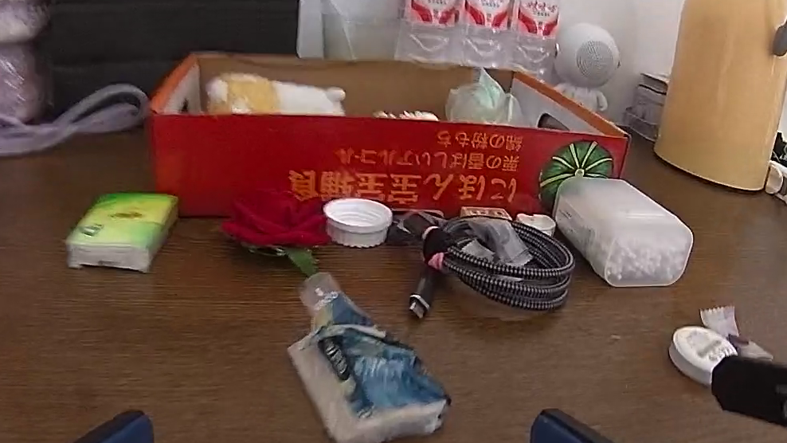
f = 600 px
depth check: moving the crumpled blue packet at (366,377) to the red cardboard box at (386,166), does it go closer to the camera or farther from it?
(a) farther
(b) closer
a
The crumpled blue packet at (366,377) is fixed. To meet it, should the white cap at (358,221) go farther from the camera or closer to the camera? Select one of those two.
(a) closer
(b) farther
a
Imagine someone sliding the red cardboard box at (386,166) over to the green tissue pack at (123,229). Right or left, in the image?
(a) right
(b) left
b
